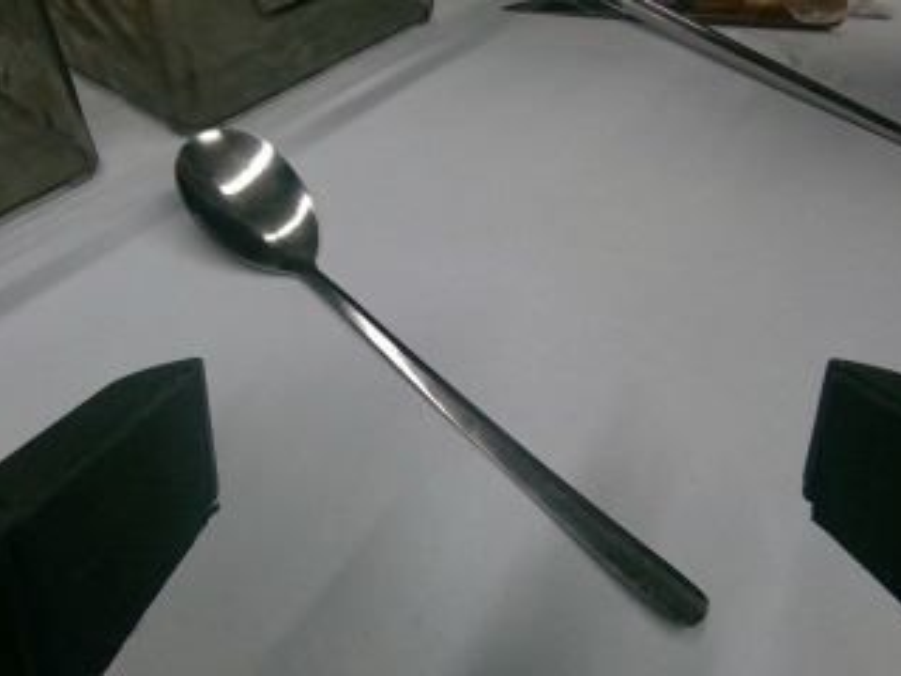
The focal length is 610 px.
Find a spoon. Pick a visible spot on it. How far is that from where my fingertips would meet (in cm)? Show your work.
Where the fingertips would meet: at (505, 378), depth ≈ 11.4 cm
Spoon: at (420, 381), depth ≈ 16.3 cm
Ahead = object depth - fingertip depth = 16.3 - 11.4 = 4.9 cm
Right of the fingertips ≈ -1.8 cm
Down from the fingertips ≈ 0.4 cm
Total distance = √(ahead² + right² + down²) = √(4.9² + (-1.8)² + 0.4²) = 5.2 cm
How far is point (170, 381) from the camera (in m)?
0.07
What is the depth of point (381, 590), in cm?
12.9
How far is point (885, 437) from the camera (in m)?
0.07
